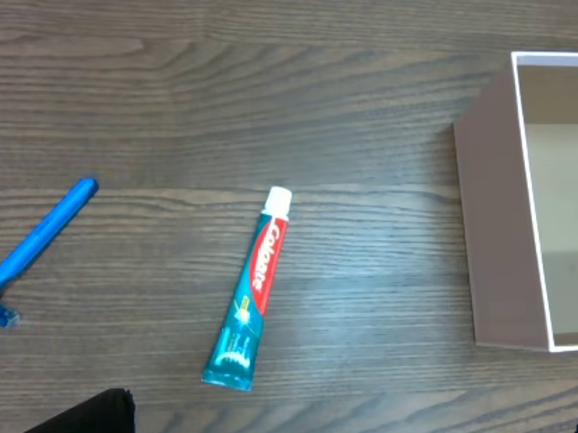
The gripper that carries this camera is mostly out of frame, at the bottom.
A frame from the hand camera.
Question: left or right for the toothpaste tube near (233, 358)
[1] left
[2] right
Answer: 1

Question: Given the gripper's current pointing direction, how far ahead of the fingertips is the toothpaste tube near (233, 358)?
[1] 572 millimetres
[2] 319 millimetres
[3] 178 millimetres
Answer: 3

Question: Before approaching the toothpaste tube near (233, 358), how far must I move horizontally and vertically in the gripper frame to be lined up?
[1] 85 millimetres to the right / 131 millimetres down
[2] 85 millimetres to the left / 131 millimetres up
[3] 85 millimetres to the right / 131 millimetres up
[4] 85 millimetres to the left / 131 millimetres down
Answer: 4

